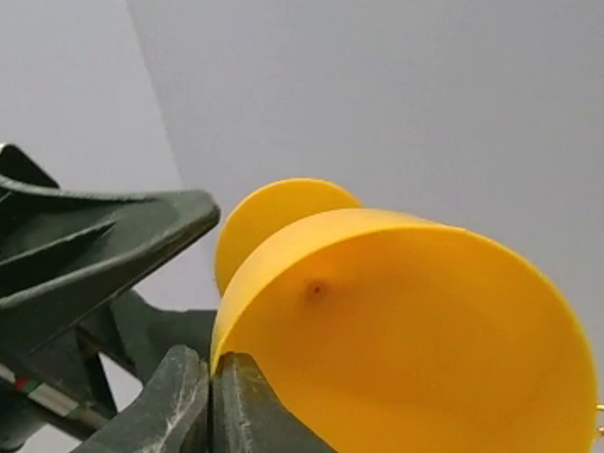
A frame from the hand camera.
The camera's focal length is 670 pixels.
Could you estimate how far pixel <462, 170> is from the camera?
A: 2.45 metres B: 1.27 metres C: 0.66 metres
C
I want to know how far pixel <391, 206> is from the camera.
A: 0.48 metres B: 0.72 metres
B
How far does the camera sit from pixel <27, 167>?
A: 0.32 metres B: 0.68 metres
A
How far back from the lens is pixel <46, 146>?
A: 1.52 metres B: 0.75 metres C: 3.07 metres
B
